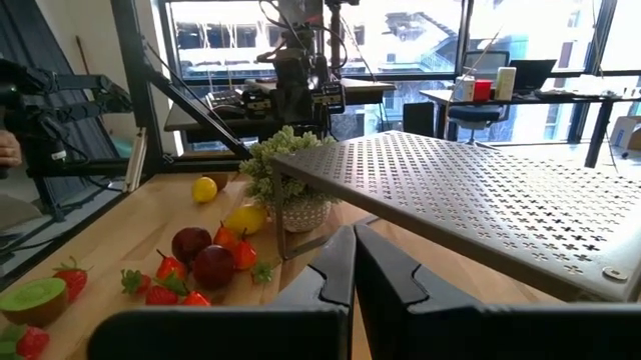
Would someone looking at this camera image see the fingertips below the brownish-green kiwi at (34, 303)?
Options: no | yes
no
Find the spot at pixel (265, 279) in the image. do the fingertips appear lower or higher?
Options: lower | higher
higher
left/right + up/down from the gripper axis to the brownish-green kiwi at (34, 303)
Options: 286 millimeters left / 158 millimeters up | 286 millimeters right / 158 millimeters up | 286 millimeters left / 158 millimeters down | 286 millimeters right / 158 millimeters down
286 millimeters left / 158 millimeters down
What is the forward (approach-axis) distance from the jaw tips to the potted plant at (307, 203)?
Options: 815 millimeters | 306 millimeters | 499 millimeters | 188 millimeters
306 millimeters
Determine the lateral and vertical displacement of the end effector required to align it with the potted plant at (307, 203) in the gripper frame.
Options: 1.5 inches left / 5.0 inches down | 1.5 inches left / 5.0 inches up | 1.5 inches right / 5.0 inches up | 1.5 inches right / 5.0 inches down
1.5 inches left / 5.0 inches down
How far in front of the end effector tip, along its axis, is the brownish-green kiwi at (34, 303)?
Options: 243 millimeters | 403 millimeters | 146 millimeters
146 millimeters
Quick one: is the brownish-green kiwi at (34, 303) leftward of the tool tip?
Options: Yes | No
Yes
